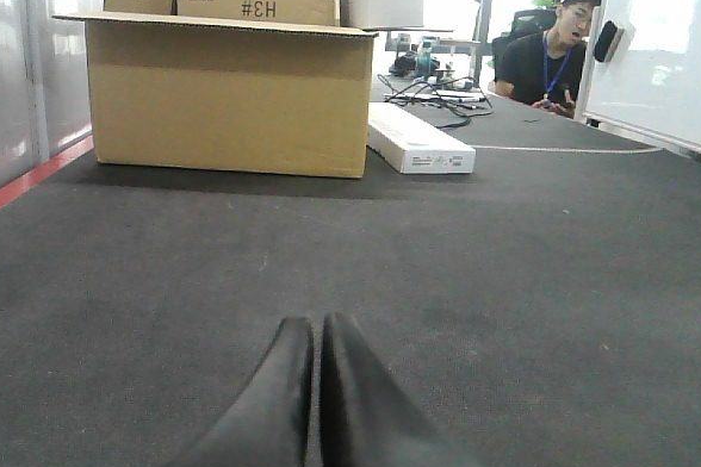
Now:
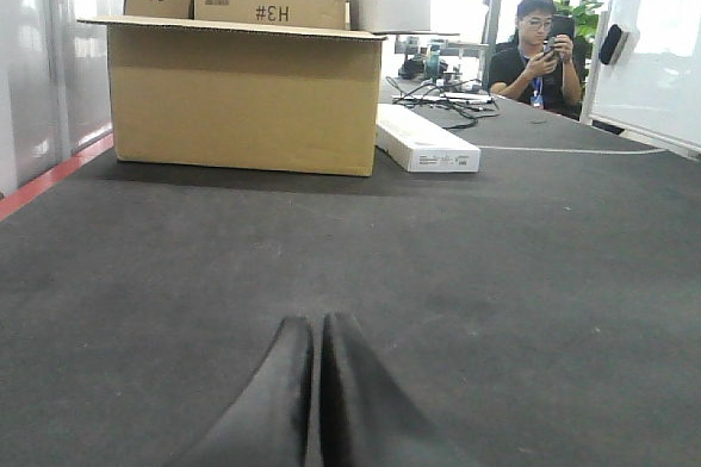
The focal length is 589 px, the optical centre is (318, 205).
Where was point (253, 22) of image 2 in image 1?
[238, 17]
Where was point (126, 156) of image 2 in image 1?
[107, 159]
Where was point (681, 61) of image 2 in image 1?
[675, 58]
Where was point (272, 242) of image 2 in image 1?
[258, 251]
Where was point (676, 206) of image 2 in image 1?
[678, 209]
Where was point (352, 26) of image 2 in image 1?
[342, 23]
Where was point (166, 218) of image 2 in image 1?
[145, 226]
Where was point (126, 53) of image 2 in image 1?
[106, 50]
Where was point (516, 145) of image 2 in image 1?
[511, 145]
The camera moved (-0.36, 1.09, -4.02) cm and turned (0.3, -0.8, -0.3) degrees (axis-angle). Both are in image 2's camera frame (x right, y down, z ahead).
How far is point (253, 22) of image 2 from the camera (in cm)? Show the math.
In image 1: (238, 17)
Lens distortion: small
With the camera's turn undone = (238, 17) rotated by (-0.3, 0.8, 0.3) degrees = (247, 20)
Shift in x = 247 - 253 = -6 px, too small to triangulate
Depth by eye: about 99.5 cm
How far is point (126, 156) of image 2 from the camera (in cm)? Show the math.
In image 1: (107, 159)
Lens distortion: small
With the camera's turn undone = (107, 159) rotated by (-0.3, 0.8, 0.3) degrees = (117, 161)
Shift in x = 117 - 126 = -9 px, too small to triangulate
Depth by eye: about 103.1 cm
